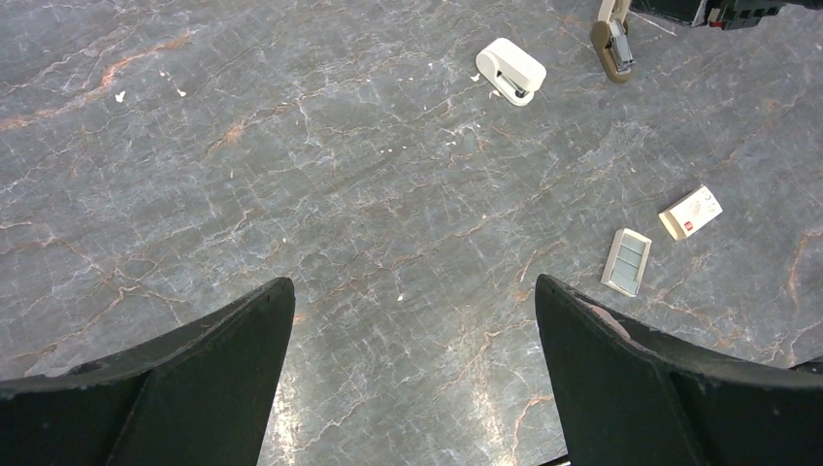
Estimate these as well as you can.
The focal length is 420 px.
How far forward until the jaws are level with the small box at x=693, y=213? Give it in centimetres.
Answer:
It's 18.8 cm.
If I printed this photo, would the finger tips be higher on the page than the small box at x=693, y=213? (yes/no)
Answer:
No.
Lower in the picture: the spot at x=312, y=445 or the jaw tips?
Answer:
In the picture, the spot at x=312, y=445 appears lower than the jaw tips.
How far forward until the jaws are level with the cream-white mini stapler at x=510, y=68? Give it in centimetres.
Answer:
It's 28.0 cm.
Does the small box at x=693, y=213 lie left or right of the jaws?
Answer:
From what I can see, right.
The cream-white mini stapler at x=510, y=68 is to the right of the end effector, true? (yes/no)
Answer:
yes
